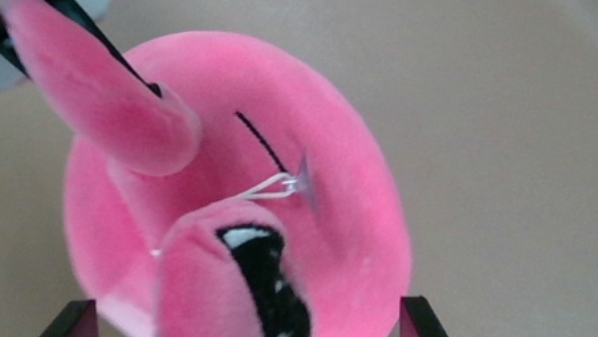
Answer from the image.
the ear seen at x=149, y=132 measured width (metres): 0.026
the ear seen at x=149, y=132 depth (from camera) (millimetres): 177
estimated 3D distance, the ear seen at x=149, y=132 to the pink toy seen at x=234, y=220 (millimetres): 43
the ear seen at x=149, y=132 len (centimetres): 7.5
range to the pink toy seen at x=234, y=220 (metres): 0.165
